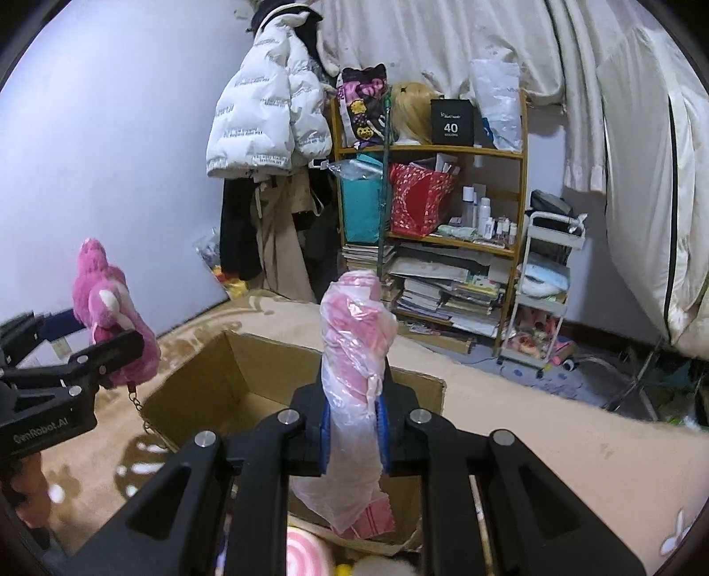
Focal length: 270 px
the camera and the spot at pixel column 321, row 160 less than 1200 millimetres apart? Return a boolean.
True
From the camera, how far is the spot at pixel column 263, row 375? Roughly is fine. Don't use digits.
Three hundred two millimetres
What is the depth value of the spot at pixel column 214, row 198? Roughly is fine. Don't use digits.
One thousand one hundred forty-eight millimetres
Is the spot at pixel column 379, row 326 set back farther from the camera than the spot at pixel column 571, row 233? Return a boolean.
False
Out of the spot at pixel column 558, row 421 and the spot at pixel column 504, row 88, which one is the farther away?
The spot at pixel column 504, row 88
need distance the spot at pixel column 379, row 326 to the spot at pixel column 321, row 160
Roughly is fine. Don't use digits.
Nine hundred seventy-eight millimetres
